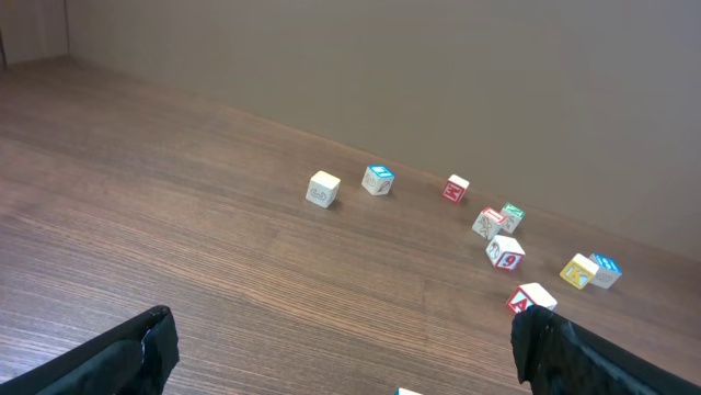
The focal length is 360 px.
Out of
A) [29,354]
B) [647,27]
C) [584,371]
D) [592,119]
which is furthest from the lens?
[592,119]

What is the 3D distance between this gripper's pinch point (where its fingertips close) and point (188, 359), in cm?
19.5

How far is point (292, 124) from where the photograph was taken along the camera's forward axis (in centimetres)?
62.1

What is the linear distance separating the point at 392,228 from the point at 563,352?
0.369 m

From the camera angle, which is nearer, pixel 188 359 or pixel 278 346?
pixel 188 359

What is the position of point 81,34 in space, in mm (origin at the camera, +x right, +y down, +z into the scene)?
(-456, -276, 592)

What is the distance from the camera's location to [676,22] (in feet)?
1.563

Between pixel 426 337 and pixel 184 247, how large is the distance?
23.2 centimetres

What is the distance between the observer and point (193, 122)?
53.0cm

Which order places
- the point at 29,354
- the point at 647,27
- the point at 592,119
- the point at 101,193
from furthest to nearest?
the point at 592,119
the point at 647,27
the point at 101,193
the point at 29,354

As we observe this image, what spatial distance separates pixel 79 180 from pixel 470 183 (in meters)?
0.558

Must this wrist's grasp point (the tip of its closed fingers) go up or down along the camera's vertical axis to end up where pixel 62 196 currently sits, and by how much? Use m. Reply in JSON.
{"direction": "up", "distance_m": 0.035}

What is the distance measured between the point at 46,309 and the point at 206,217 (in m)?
0.147

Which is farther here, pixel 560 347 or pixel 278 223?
pixel 278 223

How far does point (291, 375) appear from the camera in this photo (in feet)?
0.821

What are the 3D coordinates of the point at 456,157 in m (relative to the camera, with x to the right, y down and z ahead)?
(0.179, -0.071, 0.611)

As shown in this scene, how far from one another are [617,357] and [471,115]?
1.811ft

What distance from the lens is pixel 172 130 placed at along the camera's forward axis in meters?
0.493

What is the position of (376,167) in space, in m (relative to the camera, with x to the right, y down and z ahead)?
(0.034, -0.045, 0.508)

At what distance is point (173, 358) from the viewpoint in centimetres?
9.4

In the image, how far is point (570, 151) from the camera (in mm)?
580

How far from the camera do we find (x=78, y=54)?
609 millimetres

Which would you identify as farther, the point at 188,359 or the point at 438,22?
the point at 438,22

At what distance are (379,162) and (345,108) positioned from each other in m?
0.108

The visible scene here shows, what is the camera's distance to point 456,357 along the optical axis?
12.07 inches

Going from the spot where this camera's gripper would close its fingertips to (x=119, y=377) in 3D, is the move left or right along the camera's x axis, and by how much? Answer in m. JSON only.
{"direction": "left", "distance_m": 0.047}

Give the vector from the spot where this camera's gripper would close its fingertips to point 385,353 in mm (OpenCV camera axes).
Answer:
(28, 92, 193)
